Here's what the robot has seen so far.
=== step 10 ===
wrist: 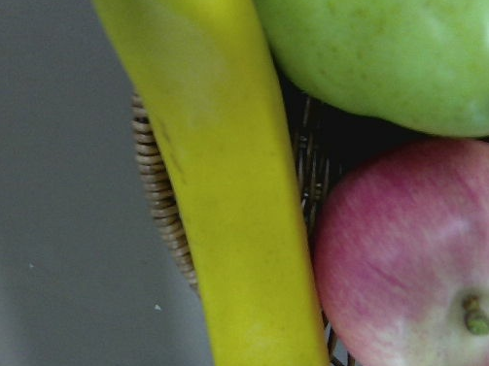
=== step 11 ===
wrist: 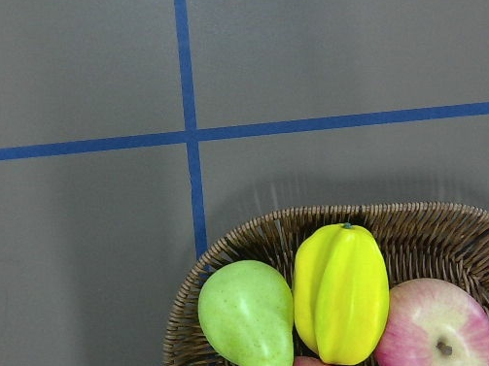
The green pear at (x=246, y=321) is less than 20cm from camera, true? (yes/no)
No.
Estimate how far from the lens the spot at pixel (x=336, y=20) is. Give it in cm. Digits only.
38.3
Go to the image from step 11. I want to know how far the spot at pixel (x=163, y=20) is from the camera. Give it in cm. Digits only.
38.6
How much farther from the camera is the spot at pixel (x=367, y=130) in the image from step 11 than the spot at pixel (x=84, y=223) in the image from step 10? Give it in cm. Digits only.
17.3
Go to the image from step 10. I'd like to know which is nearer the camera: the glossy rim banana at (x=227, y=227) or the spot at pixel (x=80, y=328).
glossy rim banana at (x=227, y=227)
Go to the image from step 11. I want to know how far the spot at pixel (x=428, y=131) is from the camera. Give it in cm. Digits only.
37.9
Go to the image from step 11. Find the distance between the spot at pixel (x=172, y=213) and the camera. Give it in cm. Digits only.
38.3
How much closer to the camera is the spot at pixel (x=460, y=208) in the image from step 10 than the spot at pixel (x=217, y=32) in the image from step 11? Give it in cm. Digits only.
26.8
